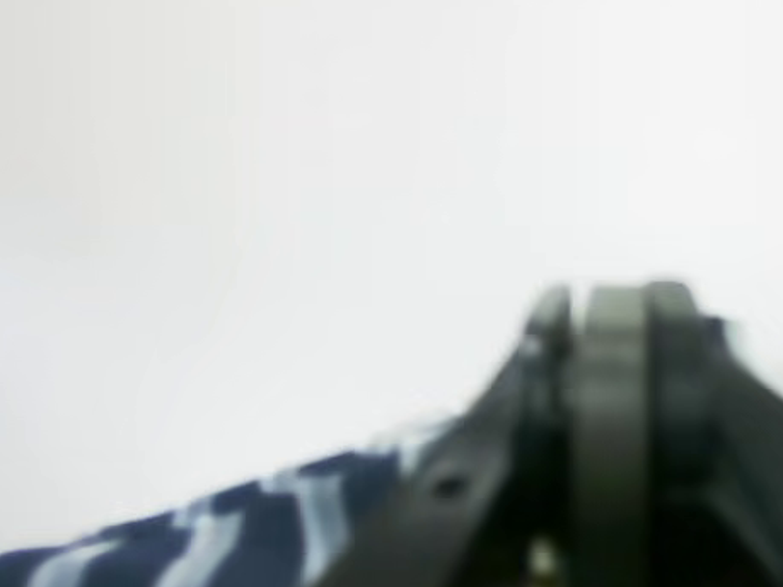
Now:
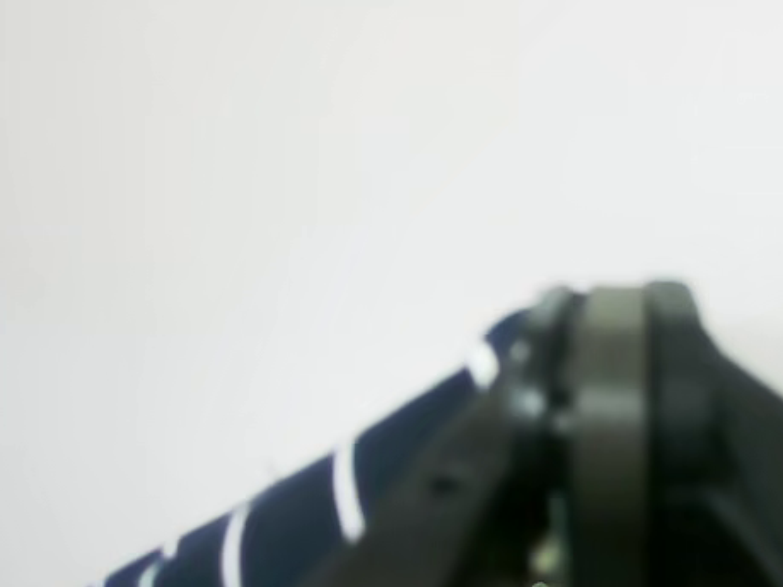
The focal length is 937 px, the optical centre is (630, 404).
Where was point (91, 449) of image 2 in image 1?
[177, 370]
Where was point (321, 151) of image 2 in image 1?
[445, 145]
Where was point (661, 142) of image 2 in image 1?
[752, 189]
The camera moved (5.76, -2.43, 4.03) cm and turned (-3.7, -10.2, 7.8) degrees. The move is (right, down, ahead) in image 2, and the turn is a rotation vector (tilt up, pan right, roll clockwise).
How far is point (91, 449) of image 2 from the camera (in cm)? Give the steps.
In image 1: (177, 370)
Lens distortion: small
Without the rotation = (177, 370) rotated by (3.7, 10.2, -7.8) degrees = (363, 361)
Parallax in x = 363 - 91 = 272 px
Pixels from centre = 363 - 630 = -267 px
Depth = (focal length * move right - pixels from centre * move ahead) / parallax = (937 * 5.76 - (-267) * 4.03) / 272 = (5397.12 - (-1076.01)) / 272 = 6473.13 / 272 = 23.8 cm
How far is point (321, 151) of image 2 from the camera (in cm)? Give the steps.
In image 1: (445, 145)
Lens distortion: small
Without the rotation = (445, 145) rotated by (3.7, 10.2, -7.8) degrees = (575, 102)
Parallax in x = 575 - 321 = 254 px
Pixels from centre = 575 - 630 = -55 px
Depth = (focal length * move right - pixels from centre * move ahead) / parallax = (937 * 5.76 - (-55) * 4.03) / 254 = (5397.12 - (-221.65)) / 254 = 5618.77 / 254 = 22.1 cm
